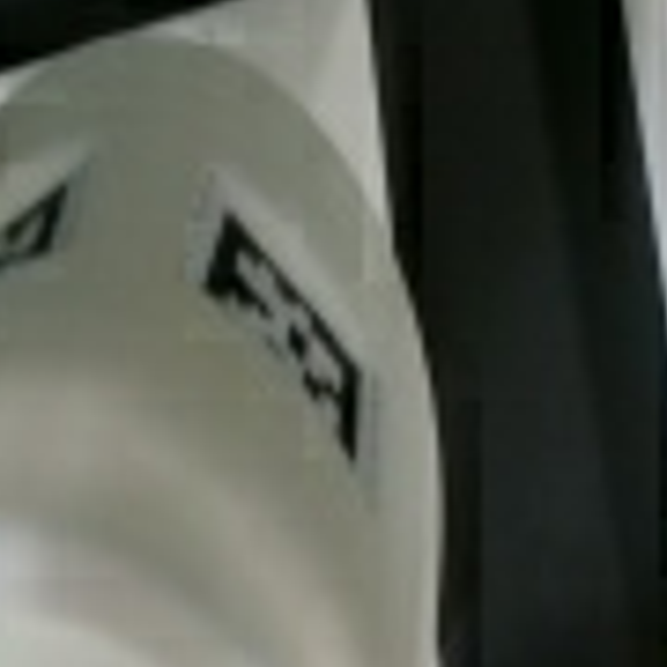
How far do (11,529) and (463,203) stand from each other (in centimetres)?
14.0

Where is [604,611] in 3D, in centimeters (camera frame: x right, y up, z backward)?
(5.9, -3.4, -24.8)

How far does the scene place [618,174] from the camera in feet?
0.783

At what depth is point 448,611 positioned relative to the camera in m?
0.247

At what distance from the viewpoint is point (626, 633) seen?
0.249 metres

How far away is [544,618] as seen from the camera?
0.814 ft

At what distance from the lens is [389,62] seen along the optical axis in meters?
0.236

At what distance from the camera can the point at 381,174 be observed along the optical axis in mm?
225

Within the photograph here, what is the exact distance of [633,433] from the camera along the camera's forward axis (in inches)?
9.63

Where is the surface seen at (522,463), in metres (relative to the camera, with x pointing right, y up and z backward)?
(0.040, -0.015, -0.245)

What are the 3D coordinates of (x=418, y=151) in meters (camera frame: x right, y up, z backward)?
(0.017, 0.021, -0.238)

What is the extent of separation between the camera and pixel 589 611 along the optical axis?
0.814ft

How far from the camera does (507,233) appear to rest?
24.0 cm
